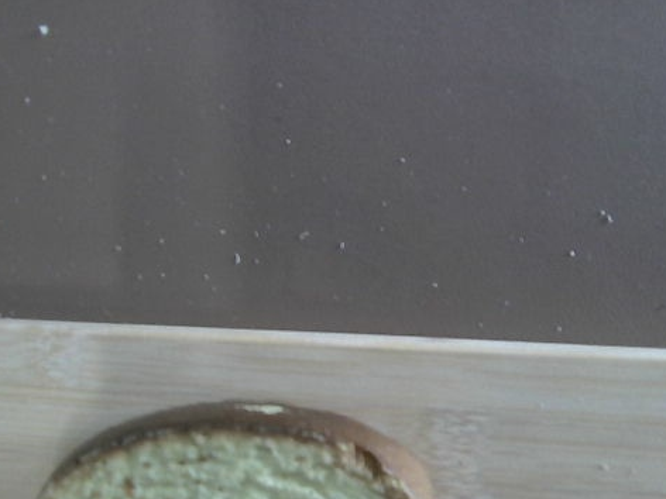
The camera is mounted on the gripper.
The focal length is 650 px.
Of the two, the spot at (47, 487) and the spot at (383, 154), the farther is the spot at (383, 154).
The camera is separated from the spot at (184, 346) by 18.2 cm.
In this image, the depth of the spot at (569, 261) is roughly 18.7 cm.
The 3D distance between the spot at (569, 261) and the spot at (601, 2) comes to 7.4 cm.
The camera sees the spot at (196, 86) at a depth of 19.7 cm.
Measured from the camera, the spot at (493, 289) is 18.9 cm away.
